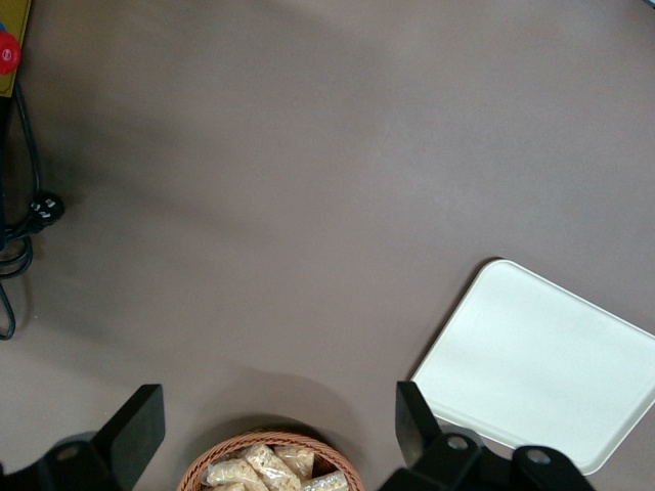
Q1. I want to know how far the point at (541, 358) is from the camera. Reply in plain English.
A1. Depth: 570 millimeters.

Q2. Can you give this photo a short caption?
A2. Basket and white tray below a gripper

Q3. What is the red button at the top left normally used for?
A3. Stopping a machine in an emergency

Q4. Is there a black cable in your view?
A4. Yes, a black cable runs along the left edge.

